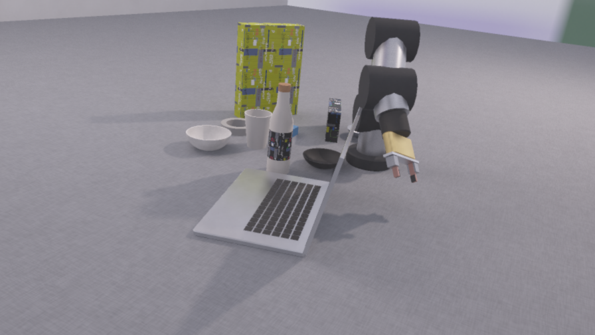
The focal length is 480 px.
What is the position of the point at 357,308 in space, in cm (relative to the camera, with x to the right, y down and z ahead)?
(9.7, 22.9, 77.8)

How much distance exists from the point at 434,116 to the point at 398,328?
4.228 ft

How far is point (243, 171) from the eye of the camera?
1.21 m

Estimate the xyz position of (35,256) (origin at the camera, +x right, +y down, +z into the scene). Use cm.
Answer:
(-45.2, 15.4, 82.8)

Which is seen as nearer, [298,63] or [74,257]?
[74,257]

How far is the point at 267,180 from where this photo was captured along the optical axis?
1.17 metres

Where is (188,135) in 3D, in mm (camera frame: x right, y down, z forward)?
(-298, -88, 1318)

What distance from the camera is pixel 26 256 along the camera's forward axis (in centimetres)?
82.5

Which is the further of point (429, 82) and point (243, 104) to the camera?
point (429, 82)

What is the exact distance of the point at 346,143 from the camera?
0.87 metres

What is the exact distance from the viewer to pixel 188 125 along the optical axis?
153.2 cm

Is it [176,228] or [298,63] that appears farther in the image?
[298,63]

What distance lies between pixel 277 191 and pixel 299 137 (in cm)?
42.6

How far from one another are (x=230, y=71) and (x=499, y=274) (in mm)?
1702

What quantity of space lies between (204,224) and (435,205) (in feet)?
1.81

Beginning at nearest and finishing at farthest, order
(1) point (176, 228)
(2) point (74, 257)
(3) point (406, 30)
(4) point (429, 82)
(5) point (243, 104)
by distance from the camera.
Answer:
(2) point (74, 257)
(1) point (176, 228)
(3) point (406, 30)
(5) point (243, 104)
(4) point (429, 82)

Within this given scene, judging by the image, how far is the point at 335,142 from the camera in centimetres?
150.5

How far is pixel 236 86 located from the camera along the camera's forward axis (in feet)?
5.32

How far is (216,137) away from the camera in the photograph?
1407 millimetres

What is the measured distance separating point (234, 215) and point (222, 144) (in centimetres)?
37.4

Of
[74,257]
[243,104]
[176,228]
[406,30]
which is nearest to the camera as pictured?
[74,257]

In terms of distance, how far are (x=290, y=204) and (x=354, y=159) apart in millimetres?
328

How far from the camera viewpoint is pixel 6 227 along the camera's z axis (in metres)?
0.90
